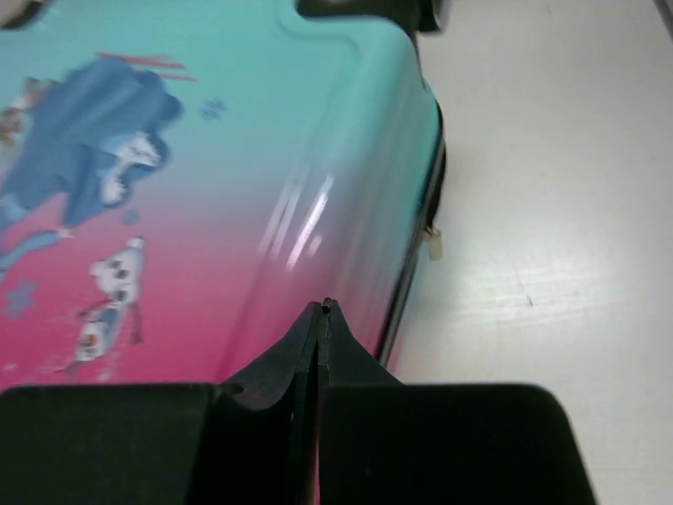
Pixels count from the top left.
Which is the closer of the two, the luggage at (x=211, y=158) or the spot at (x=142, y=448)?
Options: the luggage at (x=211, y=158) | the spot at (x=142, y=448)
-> the spot at (x=142, y=448)
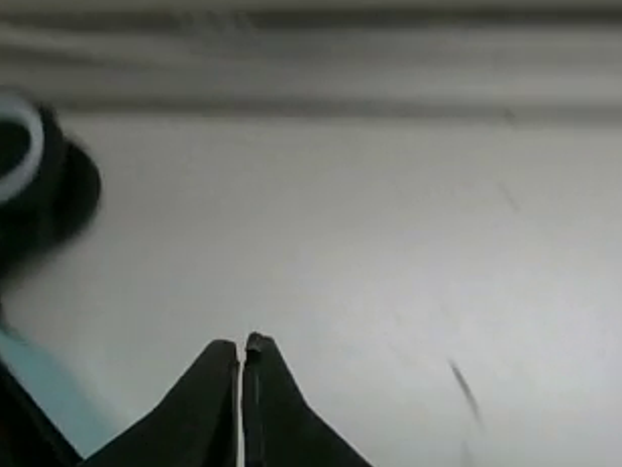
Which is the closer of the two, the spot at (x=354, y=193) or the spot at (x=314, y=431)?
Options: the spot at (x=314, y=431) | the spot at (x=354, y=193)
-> the spot at (x=314, y=431)
